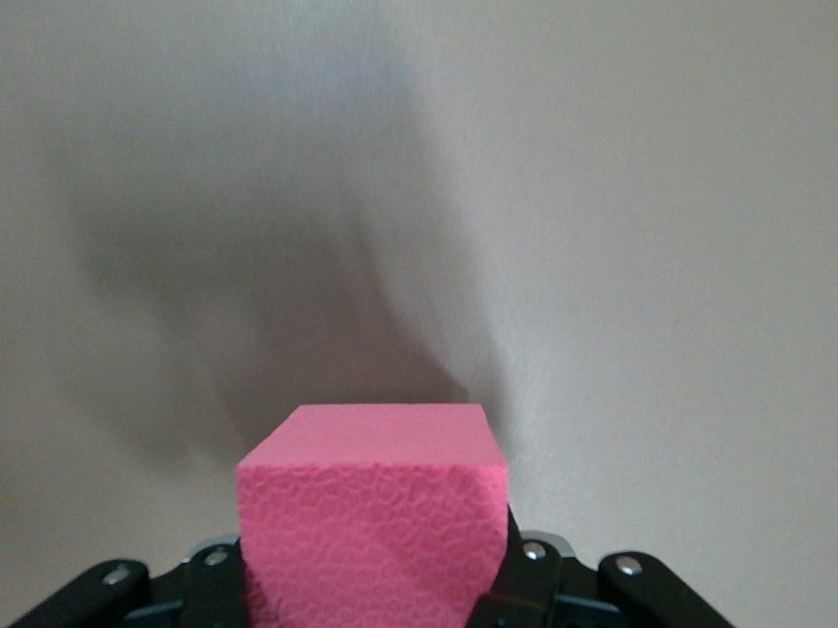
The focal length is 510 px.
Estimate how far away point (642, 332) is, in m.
0.180
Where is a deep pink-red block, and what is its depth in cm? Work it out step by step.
Position in the image: (373, 504)
Edges: (240, 516), (506, 516)
Size in the image = 506 - 240 = 266 px
Physical size: about 5.6 cm
Depth = focal length * physical size / size in the image = 510 * 5.6 / 266 = 10.7 cm
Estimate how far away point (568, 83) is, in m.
0.173
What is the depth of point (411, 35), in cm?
16.8
